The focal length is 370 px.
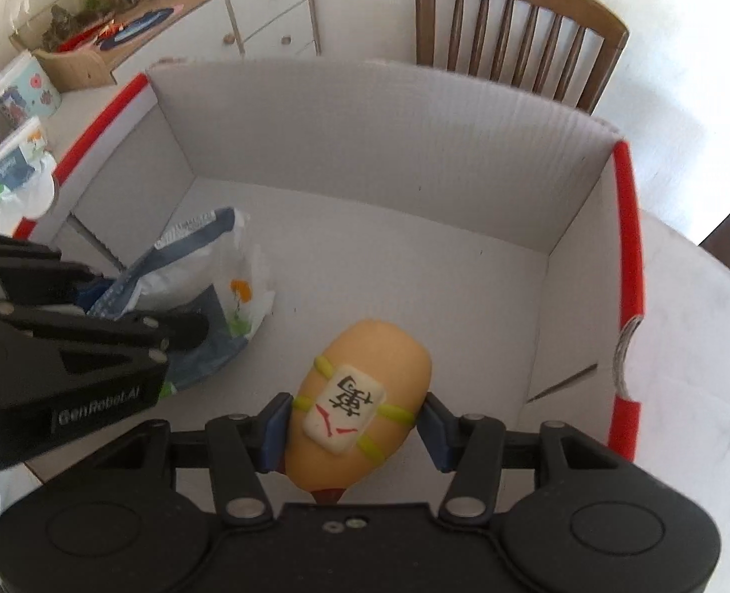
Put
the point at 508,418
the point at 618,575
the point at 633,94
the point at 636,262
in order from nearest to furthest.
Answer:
the point at 618,575 < the point at 636,262 < the point at 508,418 < the point at 633,94

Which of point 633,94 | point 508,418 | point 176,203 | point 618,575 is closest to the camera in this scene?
point 618,575

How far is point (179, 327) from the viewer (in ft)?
0.47

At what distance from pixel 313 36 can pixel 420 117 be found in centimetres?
90.8

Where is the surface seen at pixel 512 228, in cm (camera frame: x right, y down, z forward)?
(9.2, -4.3, 21.6)

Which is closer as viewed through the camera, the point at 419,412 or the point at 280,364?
the point at 419,412

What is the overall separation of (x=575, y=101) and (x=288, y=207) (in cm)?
78.4

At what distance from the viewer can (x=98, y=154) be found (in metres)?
0.17

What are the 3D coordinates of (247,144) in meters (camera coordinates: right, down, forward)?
(-0.076, -0.100, 0.221)

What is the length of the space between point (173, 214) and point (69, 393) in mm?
221

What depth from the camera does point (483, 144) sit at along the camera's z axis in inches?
6.67

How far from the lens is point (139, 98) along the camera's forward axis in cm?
17.9

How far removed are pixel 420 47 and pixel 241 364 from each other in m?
0.83

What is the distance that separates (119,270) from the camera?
21.2cm

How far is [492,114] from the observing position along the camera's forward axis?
15.2 cm

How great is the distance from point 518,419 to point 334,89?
0.654 ft

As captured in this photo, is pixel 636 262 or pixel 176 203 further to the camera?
pixel 176 203

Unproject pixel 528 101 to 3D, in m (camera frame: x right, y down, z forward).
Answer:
(0.073, -0.087, 0.138)

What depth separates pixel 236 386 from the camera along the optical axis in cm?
19.9

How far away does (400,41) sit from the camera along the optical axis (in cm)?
78.3

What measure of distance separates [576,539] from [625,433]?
2.39 inches

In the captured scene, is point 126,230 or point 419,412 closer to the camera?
point 419,412

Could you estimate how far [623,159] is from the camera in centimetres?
12.7
